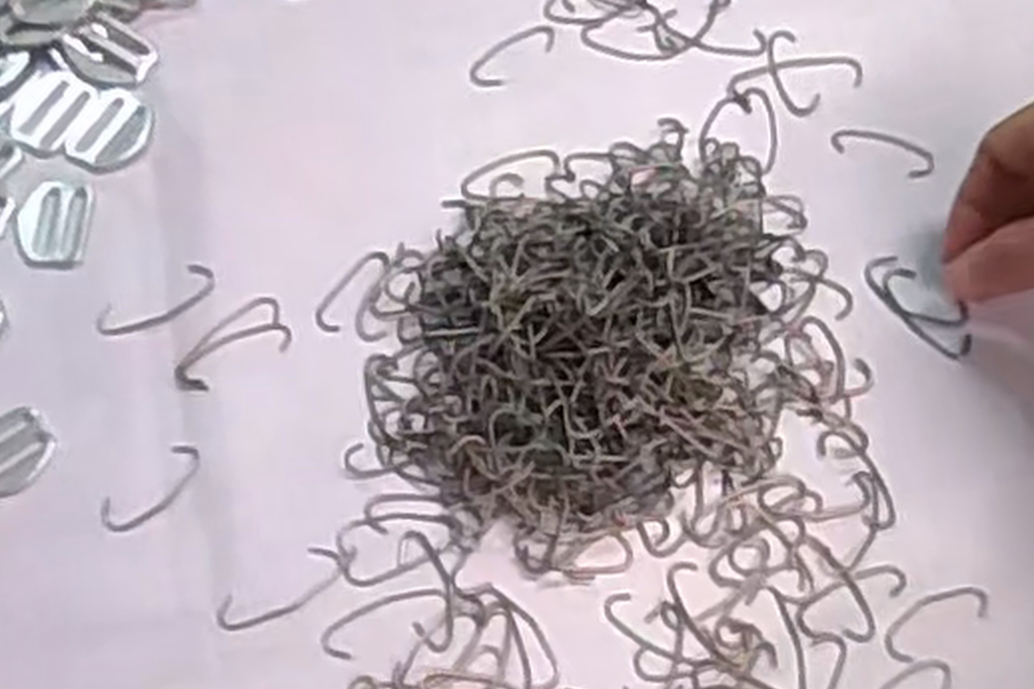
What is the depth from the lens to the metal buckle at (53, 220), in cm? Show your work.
Edge pixels: (53, 181), (53, 269)
Actual size across the view ≈ 3.0 cm
Size in pixels = 269 - 181 = 88 px
Focal length ≈ 1210 px
Distance from the camera = focal length * actual size / size in pixels = 1210 * 3.0 / 88 = 41.2 cm
